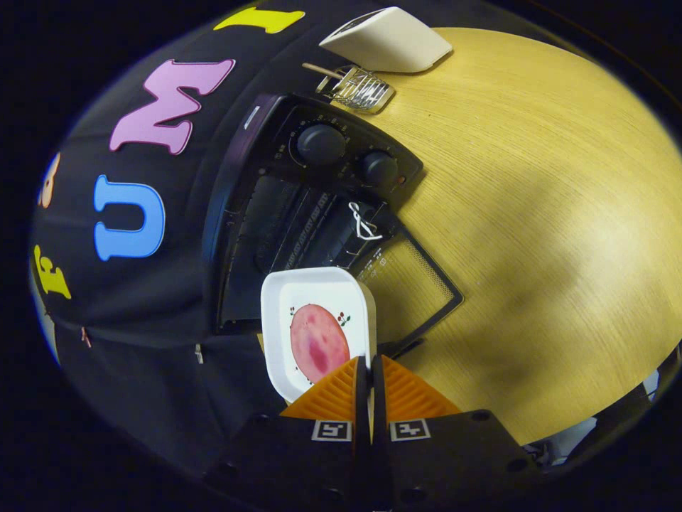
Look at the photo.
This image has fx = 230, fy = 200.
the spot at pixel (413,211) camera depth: 27.9 centimeters
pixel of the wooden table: (551,214)
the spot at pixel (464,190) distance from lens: 22.4 centimeters
